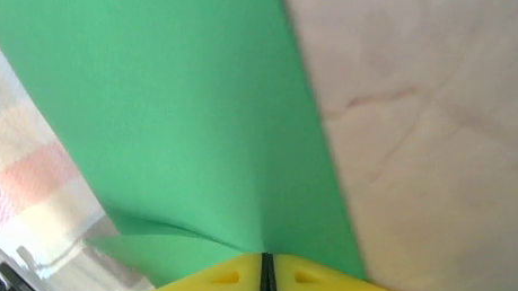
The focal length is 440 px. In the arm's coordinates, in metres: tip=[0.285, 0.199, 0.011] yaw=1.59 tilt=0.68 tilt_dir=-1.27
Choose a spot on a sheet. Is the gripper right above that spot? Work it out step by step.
Sheet: at (132, 6)
Where the gripper would land: (277, 266)
Offset right in the picture: about -0.030 m
Offset up in the picture: about 0.052 m
Picture right, in the arm's axes = (cos(yaw), sin(yaw)) = (cos(1.59), sin(1.59)) = (-0.019, 1.000)
Picture up, in the arm's axes = (-sin(yaw), cos(yaw)) = (-1.000, -0.019)
Move = offset right * picture right + offset up * picture up = -0.030 * (-0.019, 1.000) + 0.052 * (-1.000, -0.019) = (-0.051, -0.031) m
Goal = tip + move = (0.285, 0.199) + (-0.051, -0.031) = (0.234, 0.168) m
Length of the move = sqrt((-0.051)^2 + (-0.031)^2) = 0.060 m
Lined up (within 0.02 m)? 0.060 >= 0.02, so no
